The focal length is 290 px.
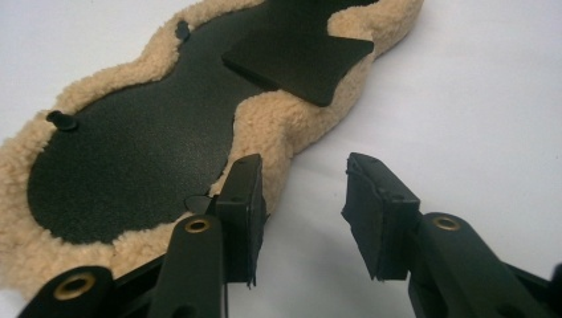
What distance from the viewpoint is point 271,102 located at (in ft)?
0.453

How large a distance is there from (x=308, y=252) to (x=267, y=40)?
0.425 feet

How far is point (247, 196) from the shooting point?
2.90 inches

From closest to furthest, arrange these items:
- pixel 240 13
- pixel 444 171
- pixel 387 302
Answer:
pixel 387 302 → pixel 444 171 → pixel 240 13

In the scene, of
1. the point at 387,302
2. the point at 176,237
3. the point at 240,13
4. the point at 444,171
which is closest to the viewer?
the point at 176,237

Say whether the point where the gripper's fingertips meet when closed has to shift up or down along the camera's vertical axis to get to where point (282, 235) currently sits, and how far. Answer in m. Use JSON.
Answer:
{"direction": "down", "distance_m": 0.027}

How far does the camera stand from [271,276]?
11.8 cm

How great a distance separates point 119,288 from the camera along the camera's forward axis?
0.197 feet

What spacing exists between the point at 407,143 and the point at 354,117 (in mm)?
32

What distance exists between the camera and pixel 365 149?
0.494 feet

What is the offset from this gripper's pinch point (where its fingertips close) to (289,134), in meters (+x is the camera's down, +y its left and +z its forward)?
(-0.018, 0.004, 0.026)

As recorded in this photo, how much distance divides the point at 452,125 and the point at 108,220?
0.168 m

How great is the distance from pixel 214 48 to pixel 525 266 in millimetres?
196

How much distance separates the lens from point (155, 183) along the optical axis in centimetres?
11.5

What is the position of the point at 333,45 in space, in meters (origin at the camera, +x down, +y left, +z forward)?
(-0.063, -0.030, 0.161)

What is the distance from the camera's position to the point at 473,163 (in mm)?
141

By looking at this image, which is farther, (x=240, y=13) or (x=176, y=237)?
(x=240, y=13)

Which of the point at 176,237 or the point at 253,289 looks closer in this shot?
the point at 176,237

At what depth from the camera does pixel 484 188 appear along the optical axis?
0.435ft

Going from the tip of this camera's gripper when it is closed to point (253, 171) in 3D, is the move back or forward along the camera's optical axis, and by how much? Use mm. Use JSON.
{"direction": "back", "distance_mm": 26}

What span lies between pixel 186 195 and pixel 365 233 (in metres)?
0.065

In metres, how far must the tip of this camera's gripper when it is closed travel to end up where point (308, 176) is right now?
0.031

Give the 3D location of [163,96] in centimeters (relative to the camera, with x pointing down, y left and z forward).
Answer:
(-3.6, 6.7, 16.5)

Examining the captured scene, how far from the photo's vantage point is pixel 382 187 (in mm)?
77

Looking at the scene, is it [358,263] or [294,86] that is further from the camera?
[294,86]

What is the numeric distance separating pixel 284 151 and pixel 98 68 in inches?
6.80

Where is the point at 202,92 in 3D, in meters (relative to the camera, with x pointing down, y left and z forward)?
(-0.038, 0.045, 0.165)
